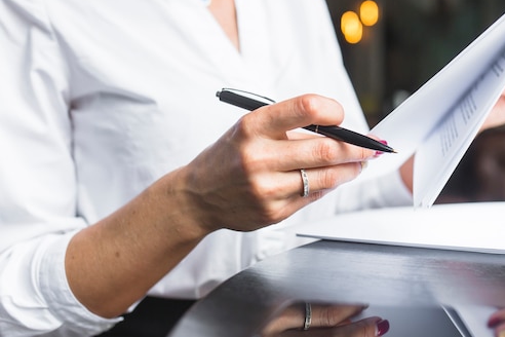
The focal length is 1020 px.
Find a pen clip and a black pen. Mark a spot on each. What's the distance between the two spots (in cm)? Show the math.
Pen clip: pixel (246, 95), depth: about 72.5 cm
Black pen: pixel (319, 129), depth: about 69.8 cm
Gap across the image: about 5.8 cm
Depth gap = 72.5 - 69.8 = 2.7 cm
Total distance = sqrt(gap across the image^2 + depth gap^2) = sqrt(5.8^2 + 2.7^2) = 6.4 cm
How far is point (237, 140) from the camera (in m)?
0.69
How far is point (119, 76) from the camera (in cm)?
94.1
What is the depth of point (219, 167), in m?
0.70
